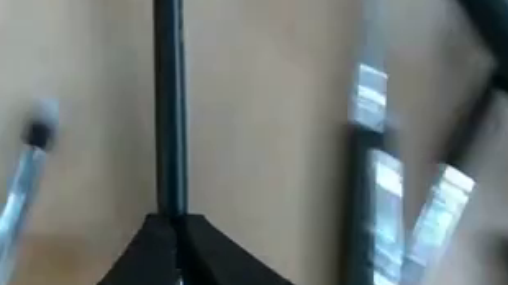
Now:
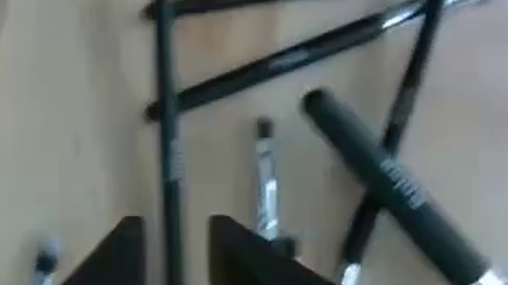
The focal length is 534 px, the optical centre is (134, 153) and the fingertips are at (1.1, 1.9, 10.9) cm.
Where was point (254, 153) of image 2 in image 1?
[355, 10]
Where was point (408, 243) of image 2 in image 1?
out of view
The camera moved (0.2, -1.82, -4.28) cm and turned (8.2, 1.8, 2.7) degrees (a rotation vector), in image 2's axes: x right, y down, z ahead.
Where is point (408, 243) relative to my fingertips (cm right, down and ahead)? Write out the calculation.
Same point in image 1: out of view, so can't triangulate
Depth by eye ≈ 16.5 cm
Right of the camera = (x − centre x) × depth ÷ focal length = (408 − 134) × 16.5 ÷ 534 = 8.5 cm
Down from the camera = (y − centre y) × depth ÷ focal length = (243 − 153) × 16.5 ÷ 534 = 2.8 cm
Offset = (right, down, depth) − fingertips = (8.5, 2.8, 16.5) − (1.1, 1.9, 10.9) = (7.4, 0.9, 5.6) cm
If I closed now, would that point be between the fingertips? no
